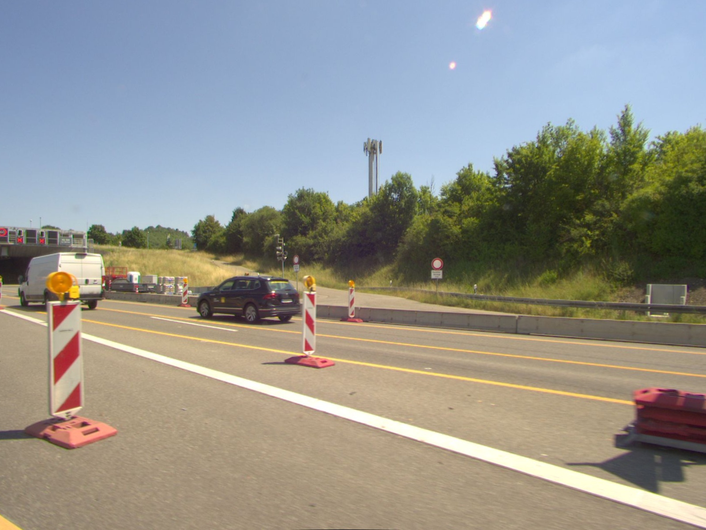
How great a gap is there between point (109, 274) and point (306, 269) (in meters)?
38.6

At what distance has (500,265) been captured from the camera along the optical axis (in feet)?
108

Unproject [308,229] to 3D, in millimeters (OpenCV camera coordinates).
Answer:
(-6581, -4996, 64386)

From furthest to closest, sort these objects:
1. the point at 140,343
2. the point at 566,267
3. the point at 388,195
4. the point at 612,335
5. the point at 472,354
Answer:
the point at 388,195, the point at 566,267, the point at 612,335, the point at 140,343, the point at 472,354

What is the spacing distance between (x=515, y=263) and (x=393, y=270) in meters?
16.0

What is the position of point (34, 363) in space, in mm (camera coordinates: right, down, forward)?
(-5698, 1692, 7598)

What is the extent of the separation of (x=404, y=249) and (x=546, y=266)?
1940 cm

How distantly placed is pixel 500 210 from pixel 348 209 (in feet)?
113

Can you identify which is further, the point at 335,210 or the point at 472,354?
the point at 335,210

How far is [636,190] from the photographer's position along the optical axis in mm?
27183

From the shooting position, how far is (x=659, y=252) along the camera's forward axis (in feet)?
78.5

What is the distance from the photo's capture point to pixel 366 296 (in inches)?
1497

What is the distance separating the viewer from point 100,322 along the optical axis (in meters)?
14.4

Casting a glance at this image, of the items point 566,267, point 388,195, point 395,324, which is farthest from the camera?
point 388,195

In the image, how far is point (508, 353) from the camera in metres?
9.49

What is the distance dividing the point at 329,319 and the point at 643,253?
60.9ft

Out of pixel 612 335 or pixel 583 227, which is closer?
pixel 612 335

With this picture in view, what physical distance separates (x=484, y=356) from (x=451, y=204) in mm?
32392

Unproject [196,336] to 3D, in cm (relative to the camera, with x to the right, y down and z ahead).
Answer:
(-422, 185, 1156)

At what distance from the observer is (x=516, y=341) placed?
1164 cm

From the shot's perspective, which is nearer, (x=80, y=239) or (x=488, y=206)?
(x=488, y=206)

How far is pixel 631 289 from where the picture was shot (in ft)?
73.9

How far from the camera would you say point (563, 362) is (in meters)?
8.86
